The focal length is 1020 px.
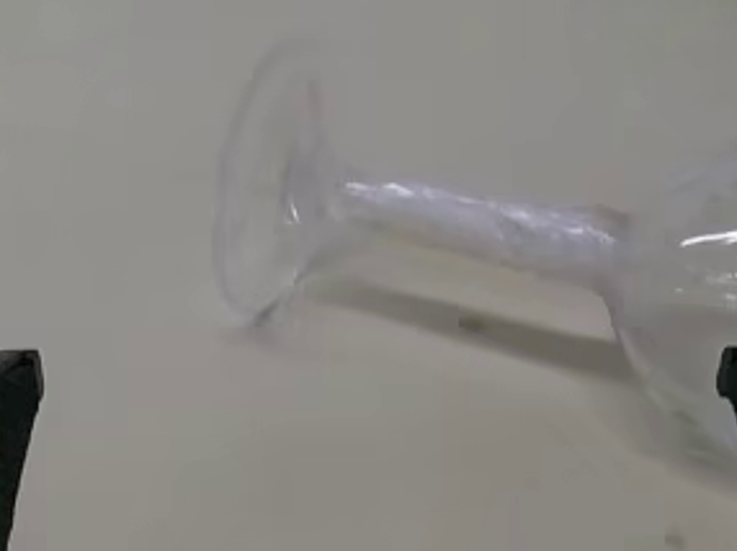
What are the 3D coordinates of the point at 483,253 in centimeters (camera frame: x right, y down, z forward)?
(2.7, -0.5, 24.2)

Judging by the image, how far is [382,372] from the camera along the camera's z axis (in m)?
0.25

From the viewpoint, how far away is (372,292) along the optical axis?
272 millimetres

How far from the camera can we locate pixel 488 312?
0.881 ft

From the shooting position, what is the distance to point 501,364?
0.829 feet

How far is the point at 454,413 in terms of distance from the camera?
0.23 metres

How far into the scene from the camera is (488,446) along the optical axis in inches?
8.92

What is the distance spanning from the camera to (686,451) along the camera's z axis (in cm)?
22.9

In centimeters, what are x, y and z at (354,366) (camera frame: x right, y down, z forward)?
(-0.3, 2.2, 24.7)

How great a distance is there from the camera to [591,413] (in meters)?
0.24

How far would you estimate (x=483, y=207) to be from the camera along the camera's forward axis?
0.24 metres
